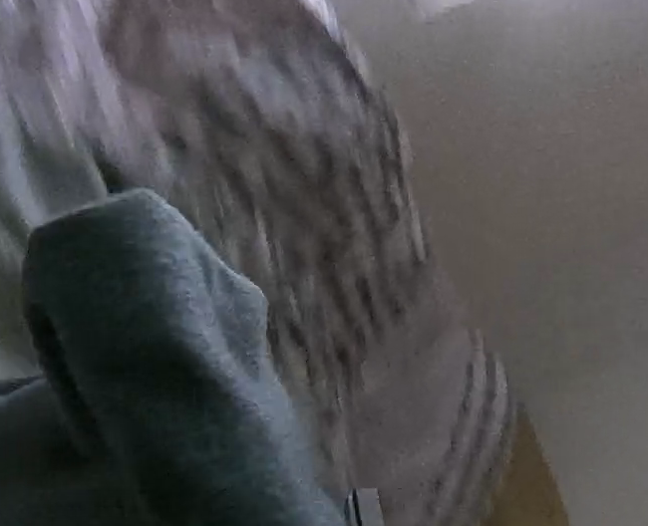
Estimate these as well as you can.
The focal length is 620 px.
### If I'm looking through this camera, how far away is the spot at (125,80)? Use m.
0.66

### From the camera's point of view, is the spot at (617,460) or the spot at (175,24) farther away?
spot at (617,460)

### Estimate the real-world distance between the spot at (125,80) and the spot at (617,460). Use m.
1.44

